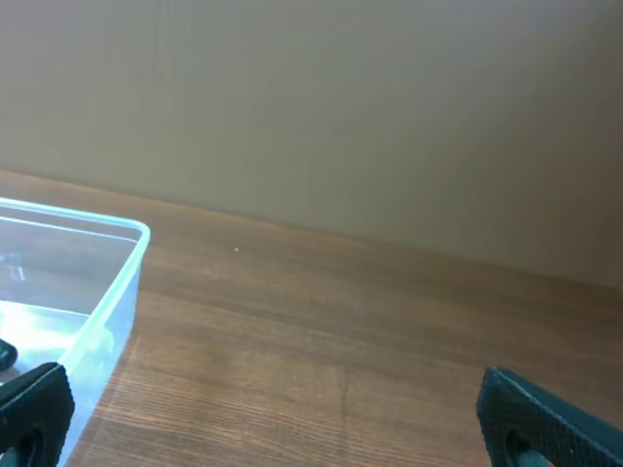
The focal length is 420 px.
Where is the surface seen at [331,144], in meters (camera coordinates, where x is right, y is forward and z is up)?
(0.026, 0.585, 0.123)

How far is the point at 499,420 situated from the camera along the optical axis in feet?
0.298

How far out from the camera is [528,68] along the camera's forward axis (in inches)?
21.48

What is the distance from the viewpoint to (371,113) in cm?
56.7

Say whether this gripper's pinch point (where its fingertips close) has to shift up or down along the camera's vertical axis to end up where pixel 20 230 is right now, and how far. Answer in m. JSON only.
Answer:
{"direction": "up", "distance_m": 0.037}

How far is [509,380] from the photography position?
8.8cm

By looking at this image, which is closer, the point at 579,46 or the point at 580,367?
the point at 580,367

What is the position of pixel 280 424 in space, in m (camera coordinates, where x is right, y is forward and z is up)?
(-0.023, 0.307, -0.140)

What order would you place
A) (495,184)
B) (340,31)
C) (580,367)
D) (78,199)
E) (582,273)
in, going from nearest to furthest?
(580,367) → (340,31) → (78,199) → (495,184) → (582,273)

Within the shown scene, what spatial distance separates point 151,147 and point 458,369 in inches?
18.89

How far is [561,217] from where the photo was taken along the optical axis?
2.067 feet

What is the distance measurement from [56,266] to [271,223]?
33.1cm

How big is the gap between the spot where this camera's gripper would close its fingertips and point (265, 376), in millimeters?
267

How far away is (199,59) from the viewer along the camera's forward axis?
53.6cm

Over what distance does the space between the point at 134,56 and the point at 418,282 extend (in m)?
0.474

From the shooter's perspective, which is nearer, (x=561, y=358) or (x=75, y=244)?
(x=75, y=244)

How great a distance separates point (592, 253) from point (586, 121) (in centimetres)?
20.1

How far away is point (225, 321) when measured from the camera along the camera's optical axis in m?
0.398

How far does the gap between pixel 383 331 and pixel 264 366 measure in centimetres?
14.2

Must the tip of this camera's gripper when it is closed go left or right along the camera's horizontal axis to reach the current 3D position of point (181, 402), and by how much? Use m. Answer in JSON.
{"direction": "left", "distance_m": 0.088}

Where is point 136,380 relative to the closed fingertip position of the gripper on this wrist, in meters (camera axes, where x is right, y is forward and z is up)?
(-0.125, 0.216, -0.078)

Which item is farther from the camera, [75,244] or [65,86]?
[65,86]

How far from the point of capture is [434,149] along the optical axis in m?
0.588

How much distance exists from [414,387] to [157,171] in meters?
0.448

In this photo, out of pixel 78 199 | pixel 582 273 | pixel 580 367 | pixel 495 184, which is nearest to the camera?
pixel 580 367

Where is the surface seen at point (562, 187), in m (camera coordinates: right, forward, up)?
(0.347, 0.612, 0.064)

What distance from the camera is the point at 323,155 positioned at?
0.591 metres
